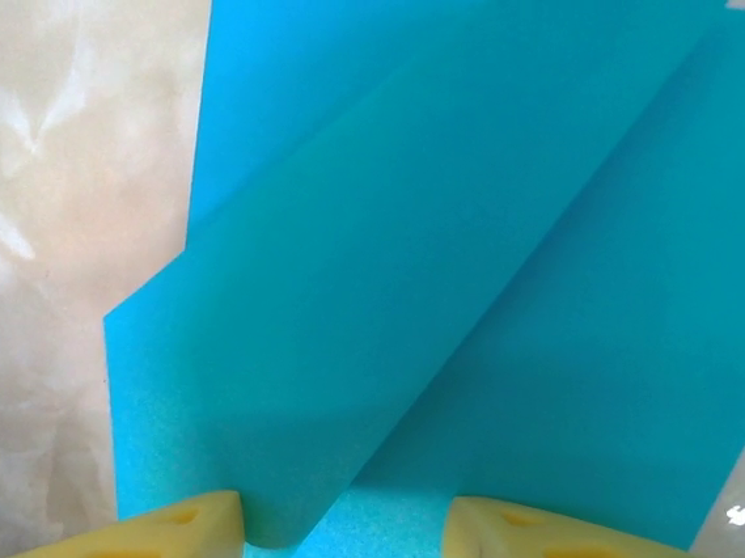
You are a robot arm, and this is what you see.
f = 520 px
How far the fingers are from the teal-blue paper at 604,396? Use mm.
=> 48
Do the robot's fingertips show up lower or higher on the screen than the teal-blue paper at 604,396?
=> lower
